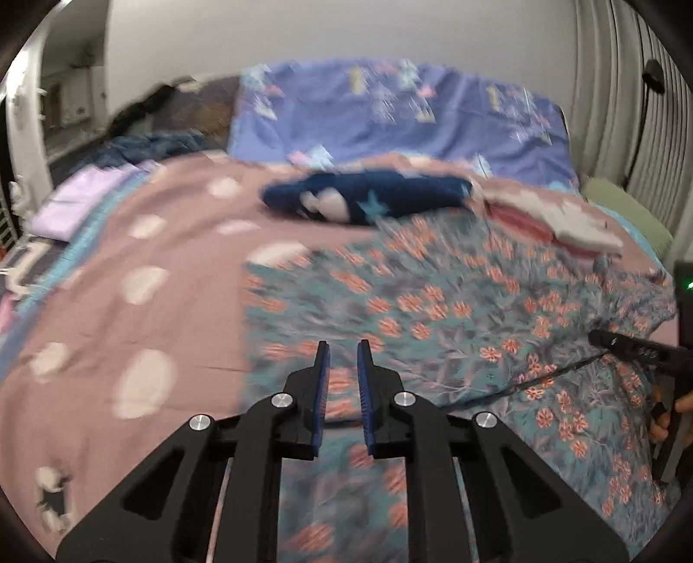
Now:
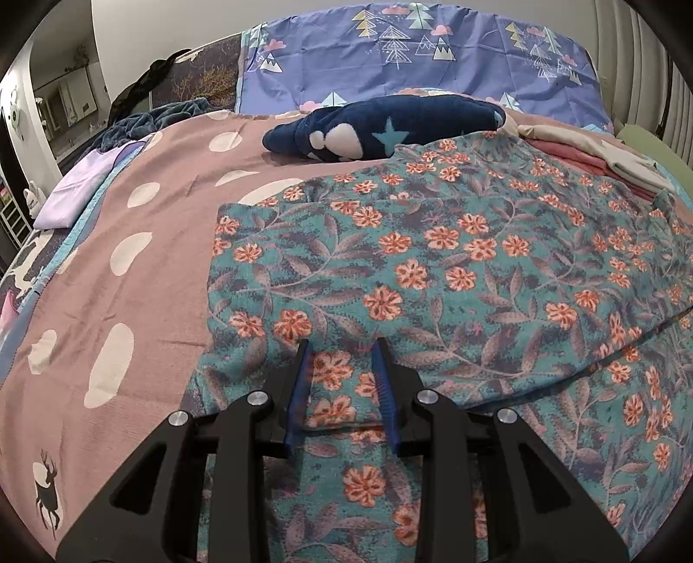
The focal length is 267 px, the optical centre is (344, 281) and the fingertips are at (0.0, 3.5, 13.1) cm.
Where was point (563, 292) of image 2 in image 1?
[493, 341]
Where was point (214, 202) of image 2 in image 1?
[227, 253]
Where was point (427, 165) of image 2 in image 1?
[403, 244]
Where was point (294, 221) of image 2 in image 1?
[307, 285]
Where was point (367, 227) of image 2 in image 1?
[358, 292]
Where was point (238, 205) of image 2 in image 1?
[262, 267]
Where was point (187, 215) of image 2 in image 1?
[202, 260]
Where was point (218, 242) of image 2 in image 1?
[251, 295]
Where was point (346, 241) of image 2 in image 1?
[344, 302]
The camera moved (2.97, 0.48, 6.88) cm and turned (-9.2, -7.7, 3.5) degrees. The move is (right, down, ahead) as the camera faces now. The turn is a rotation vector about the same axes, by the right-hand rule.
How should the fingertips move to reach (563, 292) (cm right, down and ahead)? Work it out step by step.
Same point in image 1: (493, 341)
Lens distortion: too large to triangulate
Depth by eye ≈ 11.0 cm
Right of the camera ≈ 12.1 cm
Down from the camera ≈ 0.7 cm
From the fingertips = (right, down, depth) − fingertips = (12.1, 0.7, 11.0) − (0.0, 3.5, 13.1) = (12.1, -2.8, -2.1) cm
Between the fingers? no
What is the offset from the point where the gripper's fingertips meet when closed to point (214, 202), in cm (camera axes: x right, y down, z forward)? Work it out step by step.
Same point in image 1: (227, 253)
Lens distortion: too large to triangulate
Depth by eye ≈ 25.4 cm
Right of the camera ≈ -14.1 cm
Down from the camera ≈ -8.5 cm
From the fingertips = (right, down, depth) − fingertips = (-14.1, -8.5, 25.4) − (0.0, 3.5, 13.1) = (-14.1, -12.0, 12.3) cm
Between the fingers? no
